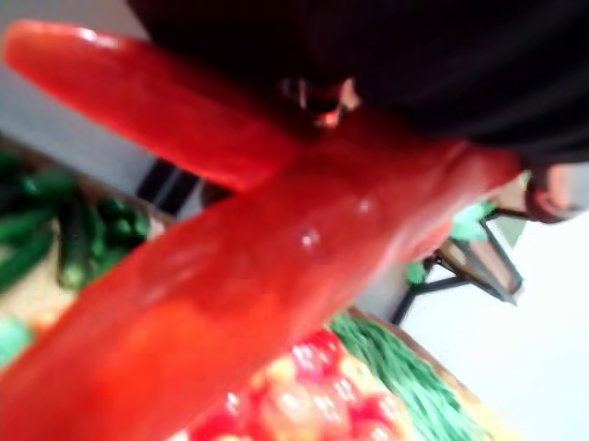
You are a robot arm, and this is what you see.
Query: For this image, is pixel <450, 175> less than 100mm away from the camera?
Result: yep
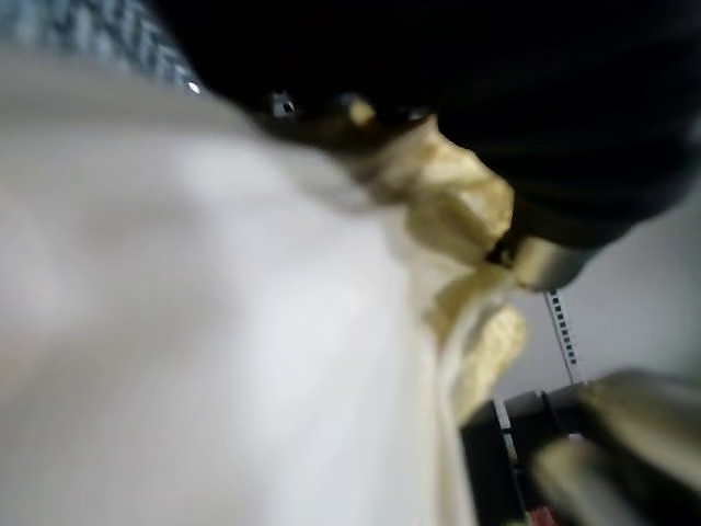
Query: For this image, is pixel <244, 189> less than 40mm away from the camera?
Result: nope
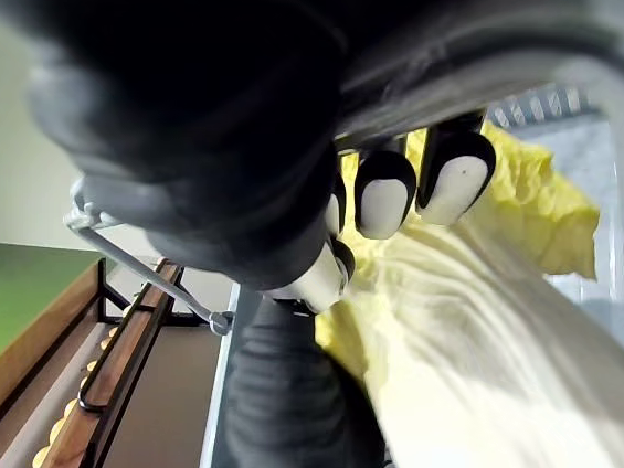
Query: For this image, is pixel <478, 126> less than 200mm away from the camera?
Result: yep
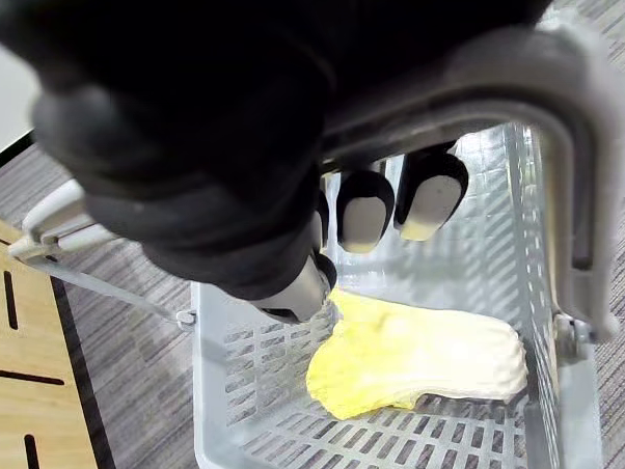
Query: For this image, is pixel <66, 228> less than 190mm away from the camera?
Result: yep
